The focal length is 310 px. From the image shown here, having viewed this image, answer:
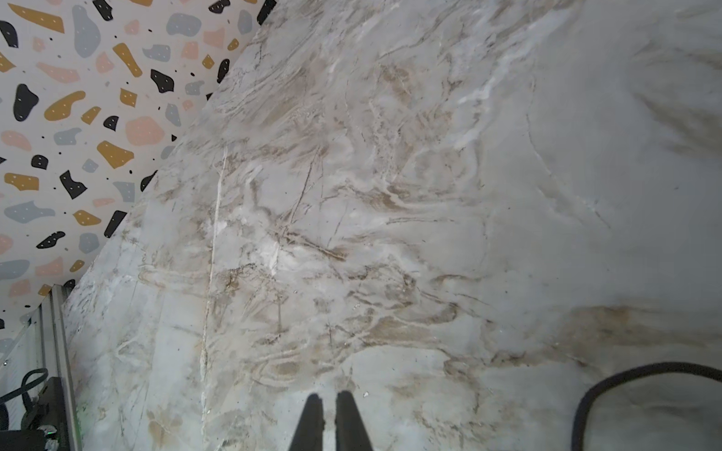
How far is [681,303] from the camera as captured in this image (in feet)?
0.565

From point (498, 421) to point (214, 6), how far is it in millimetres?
707

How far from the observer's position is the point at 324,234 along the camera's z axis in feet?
0.948

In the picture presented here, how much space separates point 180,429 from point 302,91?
381 millimetres

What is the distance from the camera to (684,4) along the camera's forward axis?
0.239 m

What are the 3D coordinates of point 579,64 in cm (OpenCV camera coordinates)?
(16.2, -11.3, 25.4)

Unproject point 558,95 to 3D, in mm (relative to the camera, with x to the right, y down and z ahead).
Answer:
(146, -91, 250)

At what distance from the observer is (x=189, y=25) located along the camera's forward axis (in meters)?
0.539

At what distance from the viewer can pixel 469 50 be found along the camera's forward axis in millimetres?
308

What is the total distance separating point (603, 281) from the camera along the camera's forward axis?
0.620 feet

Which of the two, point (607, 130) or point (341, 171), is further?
point (341, 171)

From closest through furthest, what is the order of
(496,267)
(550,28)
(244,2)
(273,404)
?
1. (496,267)
2. (273,404)
3. (550,28)
4. (244,2)

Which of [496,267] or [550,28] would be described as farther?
[550,28]

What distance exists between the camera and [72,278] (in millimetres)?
533

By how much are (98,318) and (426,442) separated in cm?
46.8

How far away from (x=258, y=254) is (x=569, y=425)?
0.270 meters

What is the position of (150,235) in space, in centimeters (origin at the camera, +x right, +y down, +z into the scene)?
(-31.8, 1.4, 43.4)

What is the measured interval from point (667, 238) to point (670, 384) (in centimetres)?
7.1

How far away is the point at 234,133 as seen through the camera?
44.4 cm

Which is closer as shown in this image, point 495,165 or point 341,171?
point 495,165

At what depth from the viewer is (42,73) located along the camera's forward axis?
42.4 cm

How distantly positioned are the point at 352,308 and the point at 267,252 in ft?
0.387

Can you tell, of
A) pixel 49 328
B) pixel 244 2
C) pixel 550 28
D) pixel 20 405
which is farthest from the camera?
pixel 244 2
